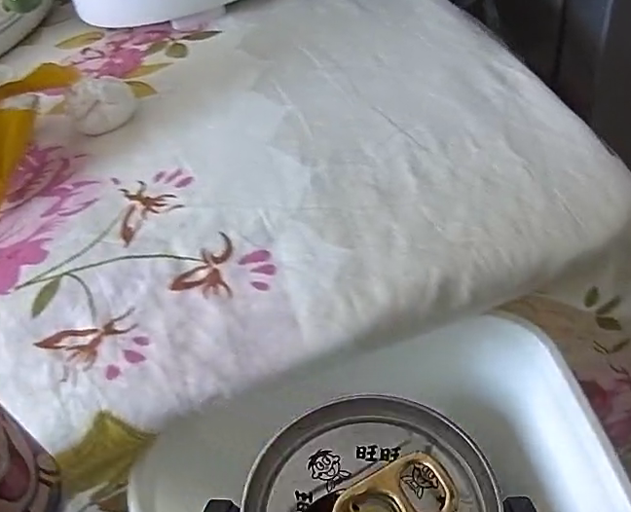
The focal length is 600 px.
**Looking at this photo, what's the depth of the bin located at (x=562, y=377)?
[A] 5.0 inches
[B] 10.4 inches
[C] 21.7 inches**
[B] 10.4 inches

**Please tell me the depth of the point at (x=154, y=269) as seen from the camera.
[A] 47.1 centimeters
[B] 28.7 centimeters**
[B] 28.7 centimeters

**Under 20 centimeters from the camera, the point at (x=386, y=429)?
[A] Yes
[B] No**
[A] Yes

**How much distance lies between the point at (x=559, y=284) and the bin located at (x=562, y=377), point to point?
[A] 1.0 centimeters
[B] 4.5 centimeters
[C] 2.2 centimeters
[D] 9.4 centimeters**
[B] 4.5 centimeters

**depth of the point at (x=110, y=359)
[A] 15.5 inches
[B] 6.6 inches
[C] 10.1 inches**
[C] 10.1 inches

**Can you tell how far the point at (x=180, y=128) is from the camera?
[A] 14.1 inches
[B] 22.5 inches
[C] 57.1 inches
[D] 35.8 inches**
[A] 14.1 inches

